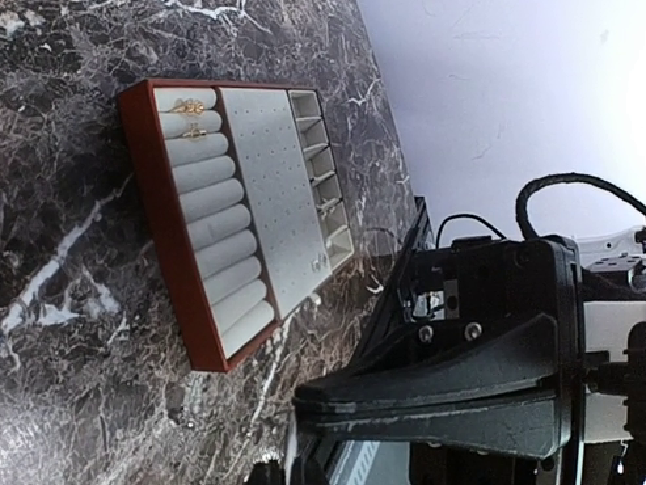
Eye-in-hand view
Depth of the spot at pixel (167, 324) from the viewer in inches? Format: JSON
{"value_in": 8.7}

Which sits closer to the camera, the spot at pixel (250, 437) or the spot at pixel (173, 452), in this frame? Format: JSON
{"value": "spot at pixel (173, 452)"}

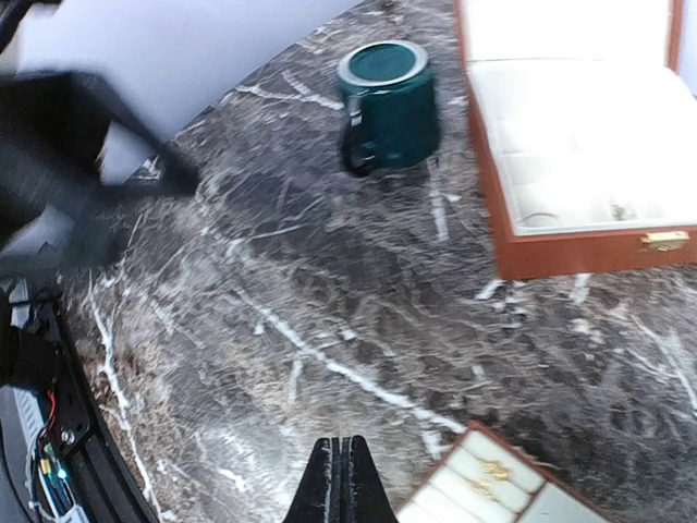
Depth of the spot at pixel (354, 147) from the viewer in inches? Format: JSON
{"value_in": 12.3}

Which sits closer to the camera, the spot at pixel (411, 146) or the spot at pixel (564, 245), in this frame? Format: JSON
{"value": "spot at pixel (564, 245)"}

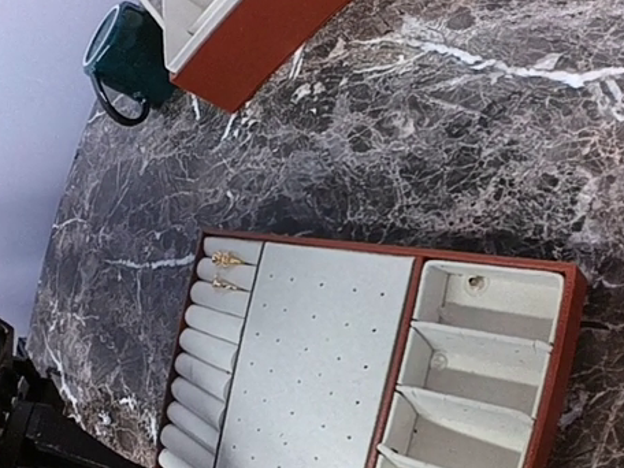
Depth of the spot at pixel (546, 308) from the viewer in inches? Format: JSON
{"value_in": 6.0}

Which sits closer to the camera, the spot at pixel (193, 60) or the spot at pixel (175, 459), in this frame? Format: JSON
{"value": "spot at pixel (175, 459)"}

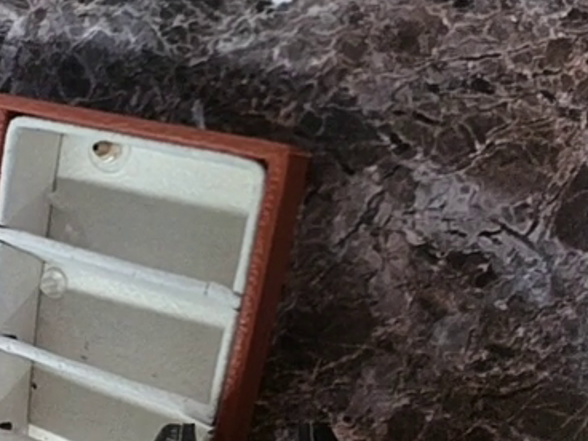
Depth of the spot at pixel (544, 405) from the viewer in inches? Format: JSON
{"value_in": 4.2}

